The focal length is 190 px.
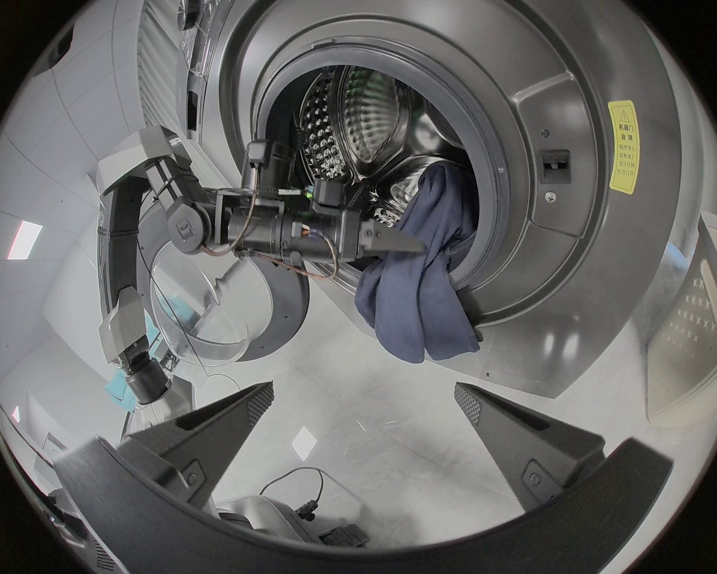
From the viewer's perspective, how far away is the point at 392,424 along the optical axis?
439 mm

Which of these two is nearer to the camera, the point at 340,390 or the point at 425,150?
the point at 425,150

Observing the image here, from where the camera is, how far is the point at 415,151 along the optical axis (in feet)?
1.213

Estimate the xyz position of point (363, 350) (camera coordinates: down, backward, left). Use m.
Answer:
(0.227, -0.663, -0.016)

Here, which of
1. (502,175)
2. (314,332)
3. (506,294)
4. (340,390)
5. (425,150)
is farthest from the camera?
(314,332)

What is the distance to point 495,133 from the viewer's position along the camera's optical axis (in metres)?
0.082

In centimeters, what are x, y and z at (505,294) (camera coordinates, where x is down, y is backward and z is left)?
(0.9, -17.3, -15.3)

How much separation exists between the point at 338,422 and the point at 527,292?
0.593 metres

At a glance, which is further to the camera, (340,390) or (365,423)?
(340,390)

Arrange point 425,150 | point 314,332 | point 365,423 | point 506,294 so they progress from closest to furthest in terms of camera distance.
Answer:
1. point 506,294
2. point 425,150
3. point 365,423
4. point 314,332

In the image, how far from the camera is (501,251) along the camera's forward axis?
0.143 m

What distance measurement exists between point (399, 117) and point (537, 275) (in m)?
0.392

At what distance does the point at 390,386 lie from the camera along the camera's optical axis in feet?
1.709

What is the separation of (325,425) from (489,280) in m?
0.616

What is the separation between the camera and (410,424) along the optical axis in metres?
0.417

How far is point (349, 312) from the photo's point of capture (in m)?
0.572

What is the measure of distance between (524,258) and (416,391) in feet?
1.502

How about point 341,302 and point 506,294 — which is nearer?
point 506,294

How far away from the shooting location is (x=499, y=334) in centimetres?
22.2

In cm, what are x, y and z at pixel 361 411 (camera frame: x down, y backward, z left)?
(36.8, -50.7, -0.7)

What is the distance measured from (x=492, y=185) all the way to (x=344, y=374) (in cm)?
66.0

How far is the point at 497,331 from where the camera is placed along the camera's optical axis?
220 mm

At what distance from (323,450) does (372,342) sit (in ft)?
1.278
